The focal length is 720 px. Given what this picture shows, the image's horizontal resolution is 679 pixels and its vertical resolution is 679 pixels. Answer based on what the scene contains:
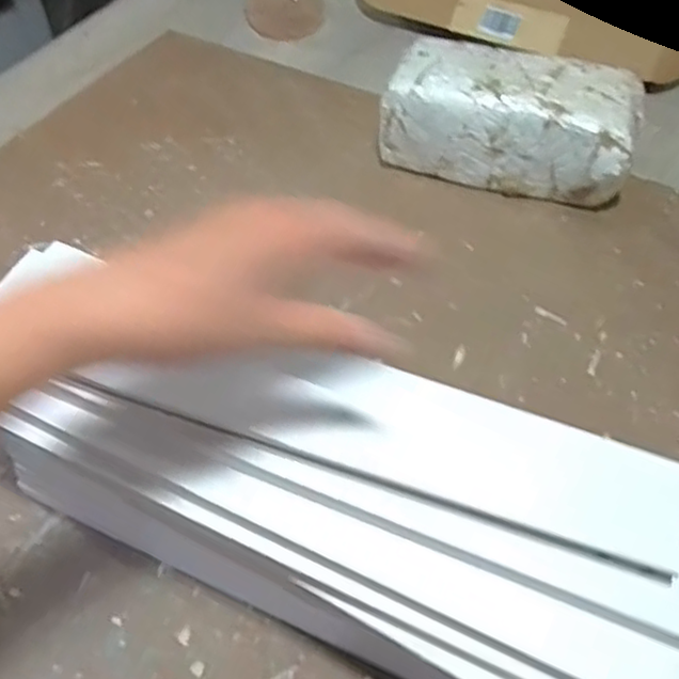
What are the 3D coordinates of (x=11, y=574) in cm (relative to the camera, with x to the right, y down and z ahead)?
(-22.8, 16.3, 49.8)

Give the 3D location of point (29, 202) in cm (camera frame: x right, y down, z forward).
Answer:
(-33.5, -14.8, 77.4)

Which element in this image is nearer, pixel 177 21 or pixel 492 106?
pixel 492 106

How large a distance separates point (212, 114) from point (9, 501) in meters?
0.494

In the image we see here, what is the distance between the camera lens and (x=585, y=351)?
621 millimetres

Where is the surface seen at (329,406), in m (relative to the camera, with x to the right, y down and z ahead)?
(-0.005, 0.035, 0.374)

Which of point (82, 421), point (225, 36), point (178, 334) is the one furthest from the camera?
point (225, 36)

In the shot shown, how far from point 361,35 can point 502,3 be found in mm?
189

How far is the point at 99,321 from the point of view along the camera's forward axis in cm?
26.6

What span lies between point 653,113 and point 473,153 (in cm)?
30.8

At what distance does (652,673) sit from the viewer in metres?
0.332

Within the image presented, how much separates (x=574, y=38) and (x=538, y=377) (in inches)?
19.50

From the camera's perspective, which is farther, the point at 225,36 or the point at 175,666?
the point at 225,36

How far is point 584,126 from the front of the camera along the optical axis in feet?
2.175

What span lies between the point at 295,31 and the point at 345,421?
763 mm

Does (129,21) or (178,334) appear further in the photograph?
(129,21)

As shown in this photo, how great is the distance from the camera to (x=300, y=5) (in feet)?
3.251

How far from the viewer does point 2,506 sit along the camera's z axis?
53.3 centimetres

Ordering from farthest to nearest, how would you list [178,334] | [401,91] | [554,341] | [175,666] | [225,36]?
1. [225,36]
2. [401,91]
3. [554,341]
4. [175,666]
5. [178,334]

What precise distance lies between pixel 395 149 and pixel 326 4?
1.198ft

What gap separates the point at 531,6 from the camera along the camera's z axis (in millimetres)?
886

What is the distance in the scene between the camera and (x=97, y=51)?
0.962 m

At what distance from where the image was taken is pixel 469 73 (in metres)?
0.701
